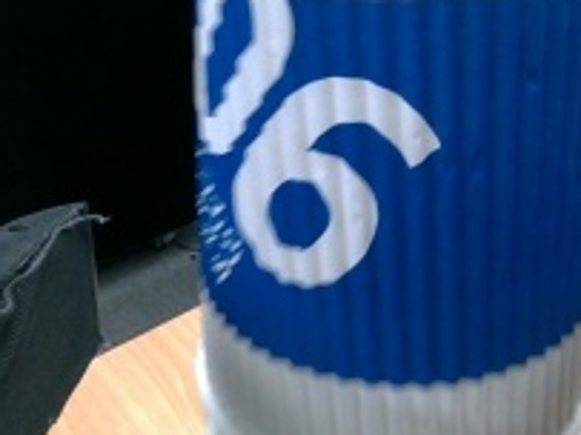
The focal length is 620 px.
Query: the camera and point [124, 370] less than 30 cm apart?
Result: No
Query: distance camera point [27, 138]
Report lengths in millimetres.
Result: 1235 mm
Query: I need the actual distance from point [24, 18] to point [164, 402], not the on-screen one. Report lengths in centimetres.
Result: 88.5 cm
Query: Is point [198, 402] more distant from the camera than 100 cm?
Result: No
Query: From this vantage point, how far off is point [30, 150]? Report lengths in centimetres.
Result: 124.6 cm
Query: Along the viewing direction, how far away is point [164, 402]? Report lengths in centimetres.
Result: 52.9 cm
